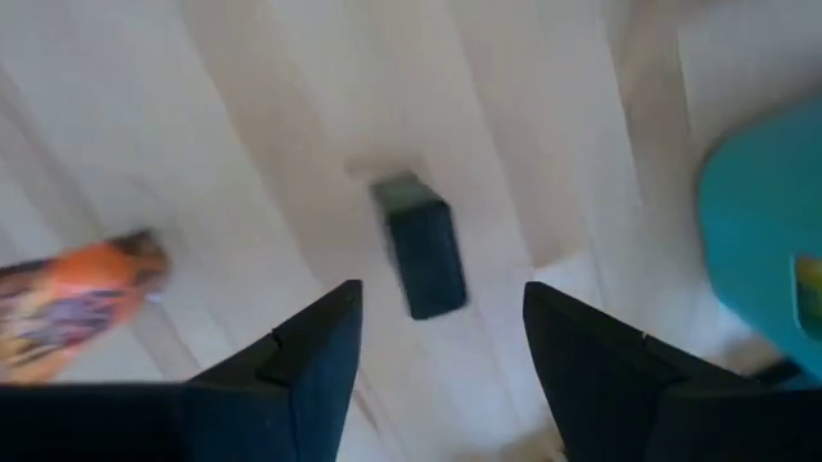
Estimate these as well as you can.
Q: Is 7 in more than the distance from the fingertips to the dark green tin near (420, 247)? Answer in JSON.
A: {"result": true}
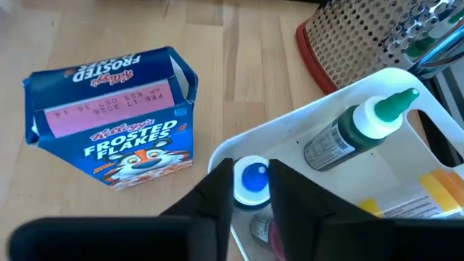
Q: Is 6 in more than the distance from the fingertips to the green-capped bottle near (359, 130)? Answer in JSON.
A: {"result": true}
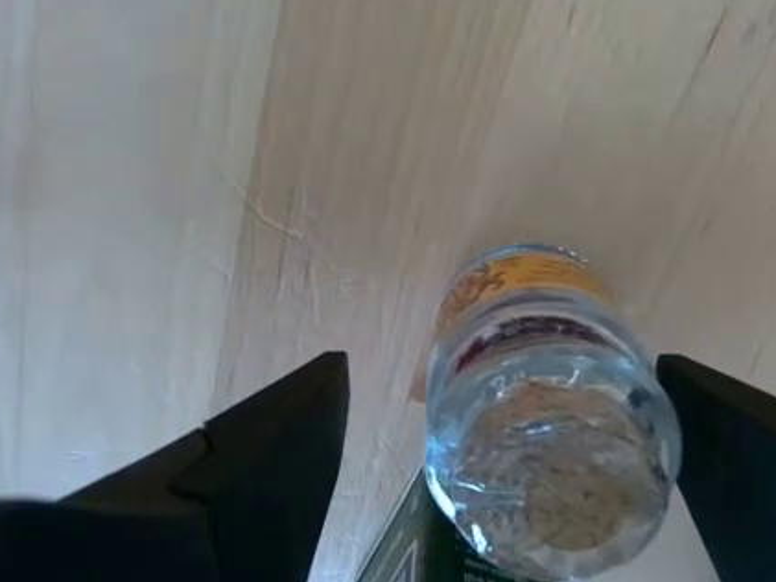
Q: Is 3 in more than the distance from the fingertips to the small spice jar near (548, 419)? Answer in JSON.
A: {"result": true}
